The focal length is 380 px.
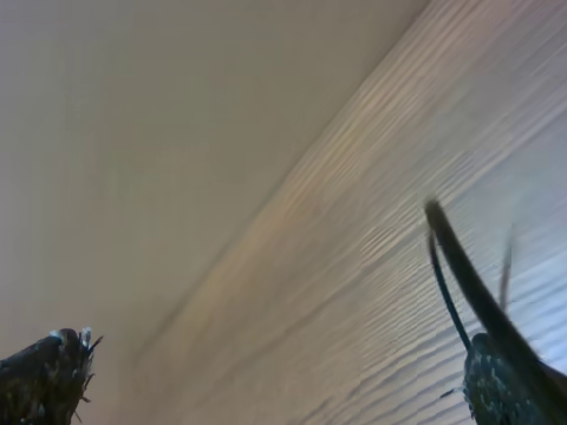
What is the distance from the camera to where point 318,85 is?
40.5cm

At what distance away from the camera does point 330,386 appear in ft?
1.32

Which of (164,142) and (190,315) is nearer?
(164,142)

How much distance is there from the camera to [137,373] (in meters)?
0.79

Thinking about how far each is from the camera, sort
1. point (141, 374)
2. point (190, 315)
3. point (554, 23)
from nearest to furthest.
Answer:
1. point (554, 23)
2. point (190, 315)
3. point (141, 374)

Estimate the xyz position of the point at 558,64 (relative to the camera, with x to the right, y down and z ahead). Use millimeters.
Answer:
(200, -108, 277)

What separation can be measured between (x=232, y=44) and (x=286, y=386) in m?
0.38

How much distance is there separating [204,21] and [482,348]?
31.4cm

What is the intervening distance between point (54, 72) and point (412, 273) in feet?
1.14

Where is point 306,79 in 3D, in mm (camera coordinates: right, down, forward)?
(24, -137, 394)

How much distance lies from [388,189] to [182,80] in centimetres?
22.0

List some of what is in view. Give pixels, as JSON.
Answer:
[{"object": "separate cable", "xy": [447, 294]}]

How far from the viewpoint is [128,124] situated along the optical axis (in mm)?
365

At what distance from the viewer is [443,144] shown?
338 mm

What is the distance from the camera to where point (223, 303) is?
22.52 inches

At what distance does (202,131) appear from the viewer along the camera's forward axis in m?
0.40

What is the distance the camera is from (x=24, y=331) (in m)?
0.59

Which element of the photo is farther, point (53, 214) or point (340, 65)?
point (53, 214)
